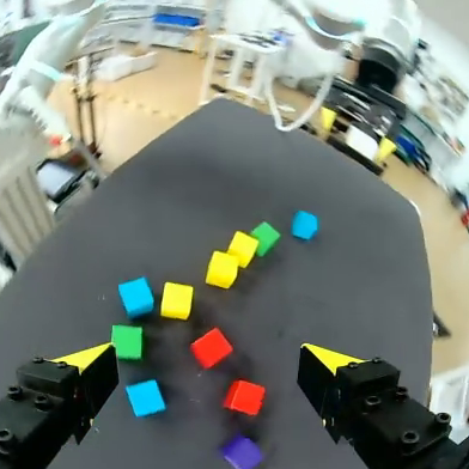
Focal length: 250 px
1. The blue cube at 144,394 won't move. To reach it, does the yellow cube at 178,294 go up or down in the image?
down
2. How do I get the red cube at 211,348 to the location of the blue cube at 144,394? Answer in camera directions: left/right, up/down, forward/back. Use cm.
left: 6.1, then down: 3.5, then back: 3.9
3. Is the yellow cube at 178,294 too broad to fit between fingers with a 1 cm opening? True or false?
True.
